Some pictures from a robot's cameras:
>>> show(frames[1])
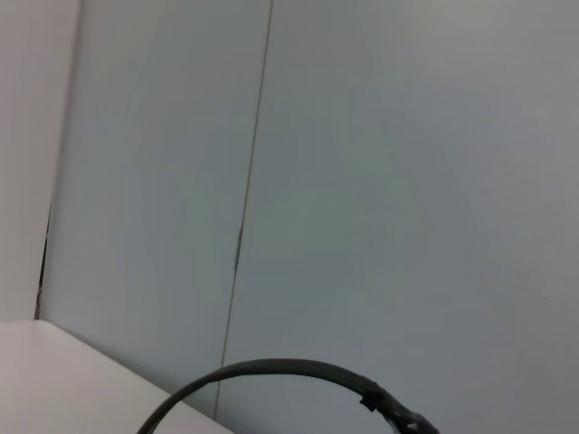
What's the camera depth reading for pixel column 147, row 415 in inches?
About 21.9 in

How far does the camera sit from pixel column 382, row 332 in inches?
About 18.0 in

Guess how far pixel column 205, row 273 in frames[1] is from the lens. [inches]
About 23.7 in

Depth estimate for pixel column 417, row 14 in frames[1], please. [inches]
About 17.7 in

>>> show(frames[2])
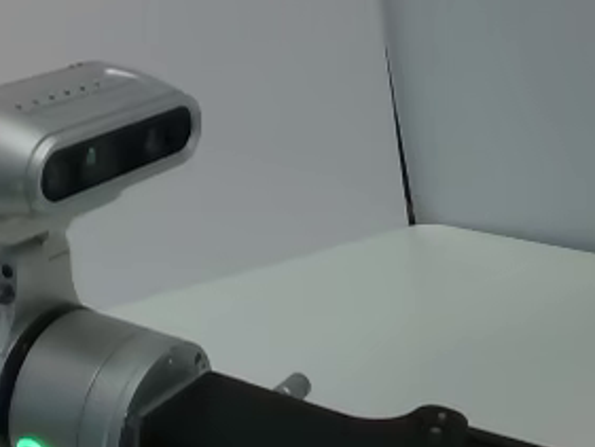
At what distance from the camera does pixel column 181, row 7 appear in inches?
About 35.9 in

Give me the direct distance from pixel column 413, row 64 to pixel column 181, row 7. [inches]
About 7.3 in

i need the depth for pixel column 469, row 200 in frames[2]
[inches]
About 37.9 in

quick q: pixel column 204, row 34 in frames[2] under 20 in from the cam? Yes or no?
No

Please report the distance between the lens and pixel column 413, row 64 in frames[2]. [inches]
About 38.5 in

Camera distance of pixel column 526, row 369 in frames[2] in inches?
About 25.8 in

